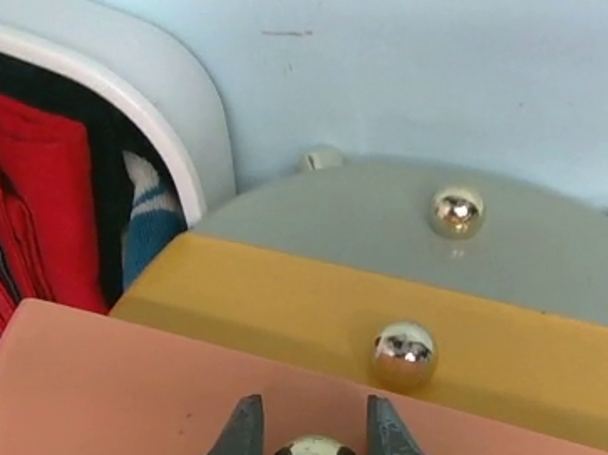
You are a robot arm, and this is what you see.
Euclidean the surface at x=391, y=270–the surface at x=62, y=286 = 14 cm.
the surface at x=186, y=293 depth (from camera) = 24 cm.
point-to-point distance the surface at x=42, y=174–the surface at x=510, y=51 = 20 cm.
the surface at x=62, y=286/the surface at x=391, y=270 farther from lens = The surface at x=62, y=286.
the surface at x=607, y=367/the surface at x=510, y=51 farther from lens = The surface at x=510, y=51.
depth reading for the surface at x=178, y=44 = 30 cm.
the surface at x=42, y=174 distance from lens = 27 cm.
